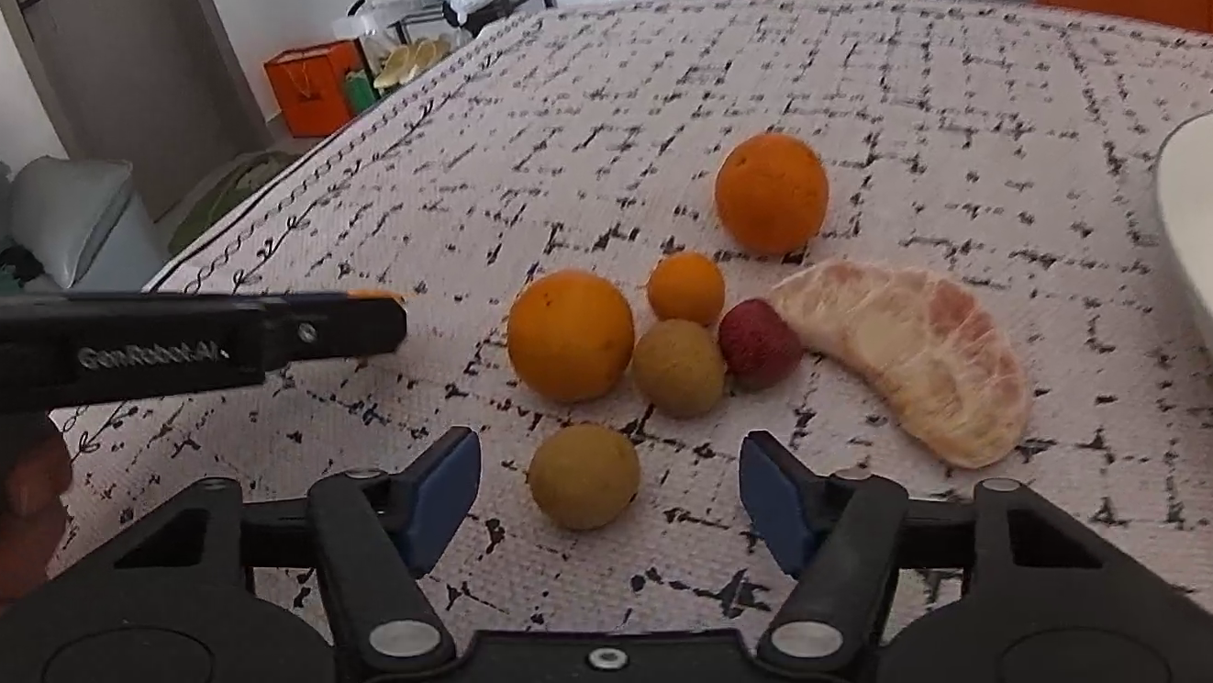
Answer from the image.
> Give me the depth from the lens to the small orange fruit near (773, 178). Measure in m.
Roughly 0.219 m
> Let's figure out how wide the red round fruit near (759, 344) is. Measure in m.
Roughly 0.019 m
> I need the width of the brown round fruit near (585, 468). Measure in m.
Roughly 0.028 m
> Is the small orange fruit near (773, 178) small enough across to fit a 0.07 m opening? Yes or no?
Yes
